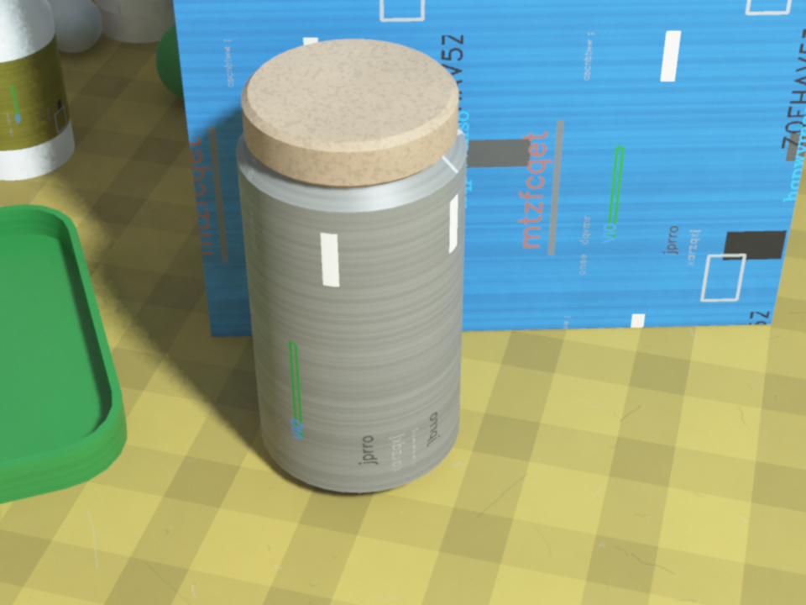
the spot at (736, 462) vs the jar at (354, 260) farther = the spot at (736, 462)
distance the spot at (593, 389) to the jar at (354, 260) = 14 cm
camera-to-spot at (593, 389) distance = 52 cm
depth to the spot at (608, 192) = 51 cm
